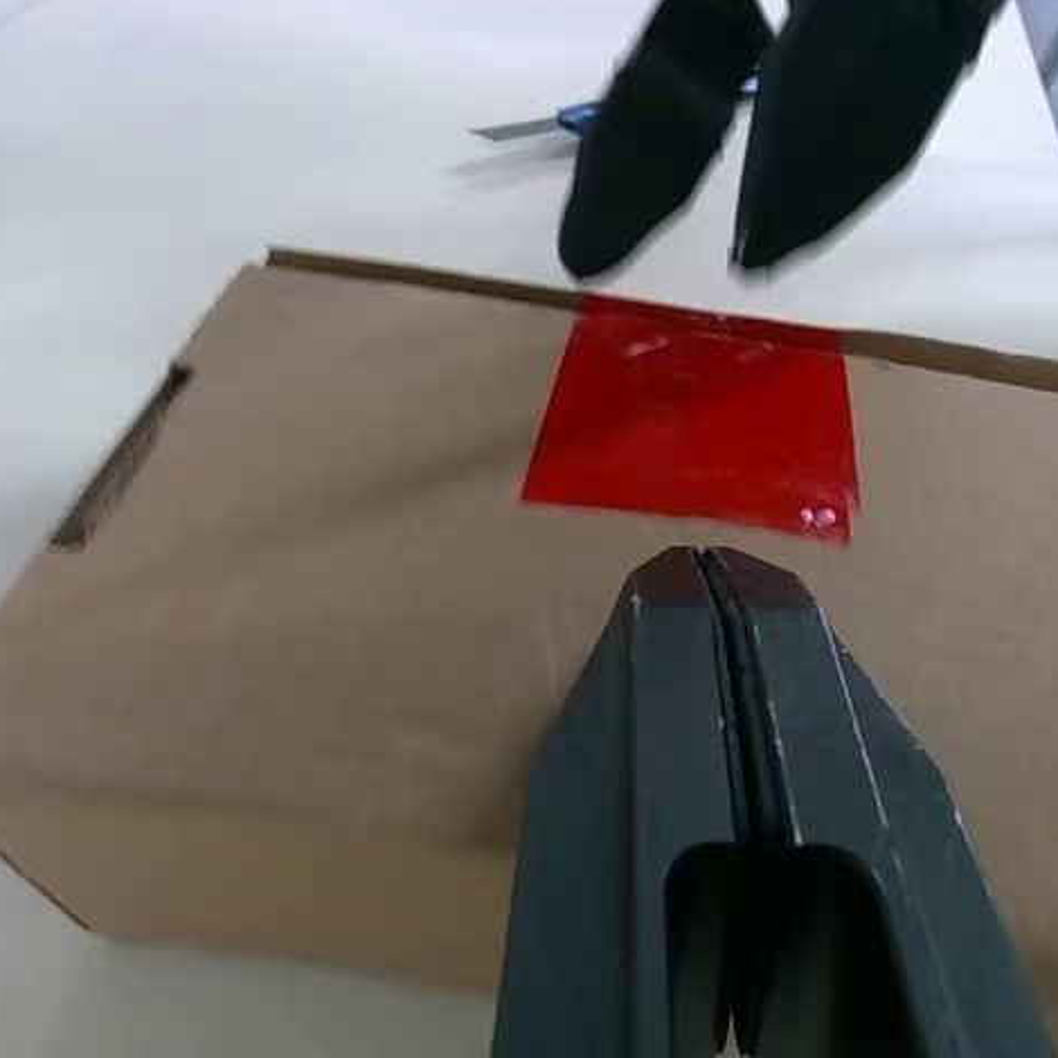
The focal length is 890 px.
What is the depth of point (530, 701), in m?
0.095
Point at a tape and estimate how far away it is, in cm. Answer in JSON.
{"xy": [694, 417], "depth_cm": 13.0}
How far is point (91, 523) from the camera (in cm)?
11.0
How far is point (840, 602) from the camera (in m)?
0.109
